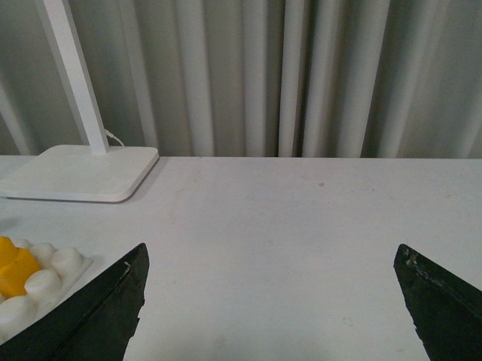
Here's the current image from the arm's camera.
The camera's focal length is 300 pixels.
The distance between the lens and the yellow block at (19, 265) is 269 millimeters.
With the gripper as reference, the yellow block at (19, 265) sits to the left.
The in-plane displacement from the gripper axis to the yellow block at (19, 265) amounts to 210 millimeters to the left and 129 millimeters down.
